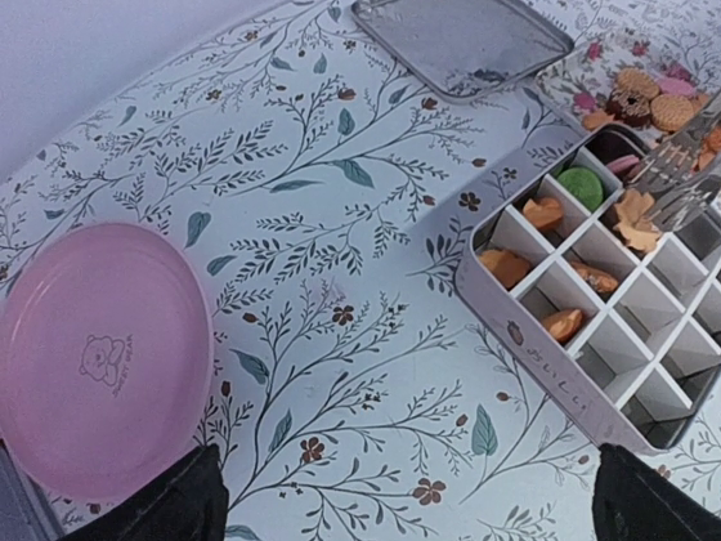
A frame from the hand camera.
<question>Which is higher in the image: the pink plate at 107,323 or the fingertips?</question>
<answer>The pink plate at 107,323.</answer>
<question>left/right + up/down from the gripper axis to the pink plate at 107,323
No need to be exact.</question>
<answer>219 millimeters to the left, 72 millimeters down.</answer>
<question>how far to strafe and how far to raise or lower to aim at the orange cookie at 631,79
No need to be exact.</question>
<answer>232 millimeters to the right, 83 millimeters up.</answer>
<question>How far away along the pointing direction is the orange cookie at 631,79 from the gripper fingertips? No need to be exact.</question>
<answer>Approx. 373 millimeters.</answer>
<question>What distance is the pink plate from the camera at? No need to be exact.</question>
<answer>Approx. 264 millimeters.</answer>
